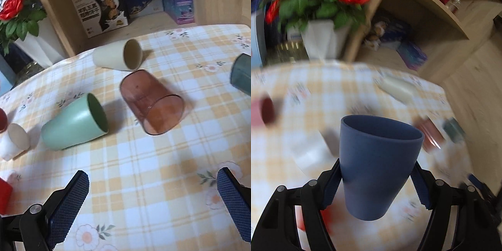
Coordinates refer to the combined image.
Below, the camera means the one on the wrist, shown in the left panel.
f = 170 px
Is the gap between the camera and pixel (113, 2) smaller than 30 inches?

Yes

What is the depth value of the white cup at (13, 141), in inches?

About 11.6 inches

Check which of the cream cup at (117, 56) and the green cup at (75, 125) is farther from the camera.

The cream cup

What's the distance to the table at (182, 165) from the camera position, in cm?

About 22.3 centimetres

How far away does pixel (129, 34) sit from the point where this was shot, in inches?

About 21.7 inches

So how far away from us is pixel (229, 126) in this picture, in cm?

About 23.1 centimetres

